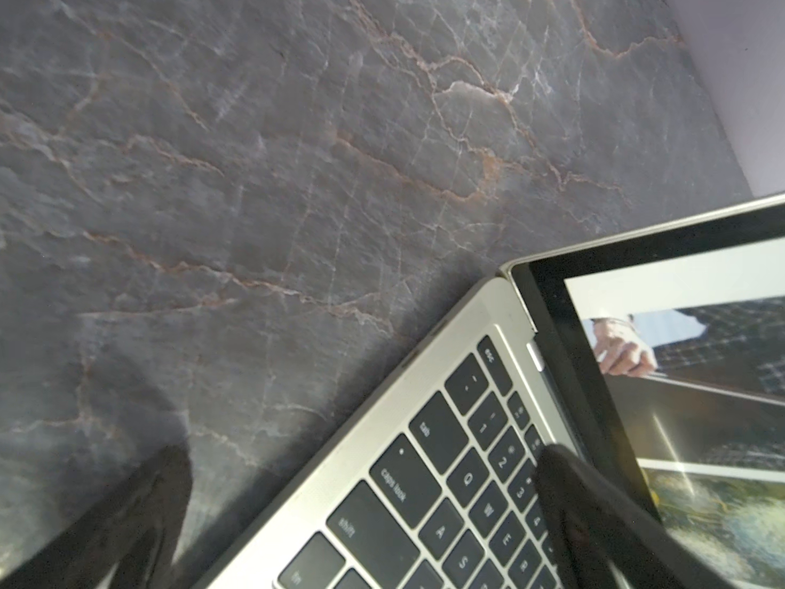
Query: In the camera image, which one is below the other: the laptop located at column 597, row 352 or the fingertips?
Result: the fingertips
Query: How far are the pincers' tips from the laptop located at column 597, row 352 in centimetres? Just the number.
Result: 10.4
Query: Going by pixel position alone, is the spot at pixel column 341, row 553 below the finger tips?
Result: yes
